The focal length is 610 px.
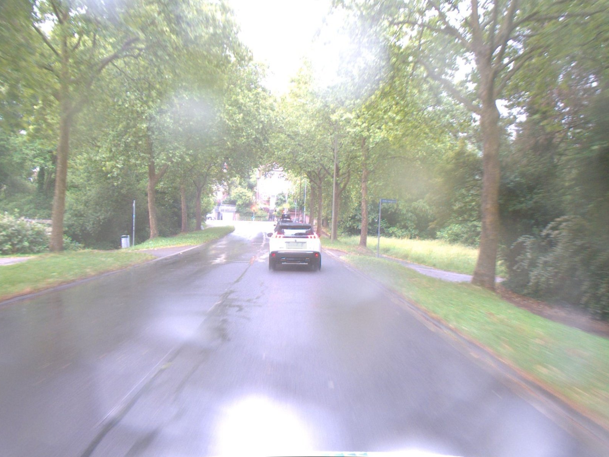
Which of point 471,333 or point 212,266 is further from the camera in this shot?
point 212,266

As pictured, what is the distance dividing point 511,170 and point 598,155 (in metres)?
11.7

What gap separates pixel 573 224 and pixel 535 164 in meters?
6.55

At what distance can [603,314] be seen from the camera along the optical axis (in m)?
19.5

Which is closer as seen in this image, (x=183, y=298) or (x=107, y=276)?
(x=183, y=298)

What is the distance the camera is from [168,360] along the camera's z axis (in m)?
6.63

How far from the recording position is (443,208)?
91.5 feet

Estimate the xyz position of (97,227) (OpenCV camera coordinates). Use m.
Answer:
(-15.68, -0.09, 46.86)

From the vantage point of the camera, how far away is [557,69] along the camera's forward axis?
12880 millimetres

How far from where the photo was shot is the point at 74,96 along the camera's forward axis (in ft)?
85.9

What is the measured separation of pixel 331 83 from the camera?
70.9 ft

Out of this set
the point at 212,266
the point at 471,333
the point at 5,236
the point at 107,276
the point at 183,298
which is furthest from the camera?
the point at 5,236

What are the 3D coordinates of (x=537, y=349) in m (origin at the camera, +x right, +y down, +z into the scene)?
(2.70, 1.33, 7.08)

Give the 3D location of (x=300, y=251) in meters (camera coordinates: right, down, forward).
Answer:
(-0.14, 0.71, 19.71)

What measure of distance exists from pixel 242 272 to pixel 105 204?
30.8 metres

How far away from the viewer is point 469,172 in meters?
27.1

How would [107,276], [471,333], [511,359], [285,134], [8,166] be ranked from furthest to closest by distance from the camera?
[8,166], [285,134], [107,276], [471,333], [511,359]

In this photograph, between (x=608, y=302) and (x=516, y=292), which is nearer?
(x=608, y=302)

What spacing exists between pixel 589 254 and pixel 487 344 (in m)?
13.5

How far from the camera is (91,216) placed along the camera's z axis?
1854 inches

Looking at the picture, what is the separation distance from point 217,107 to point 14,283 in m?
27.3

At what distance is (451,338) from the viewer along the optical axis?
26.9 ft

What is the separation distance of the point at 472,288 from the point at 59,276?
1004 cm
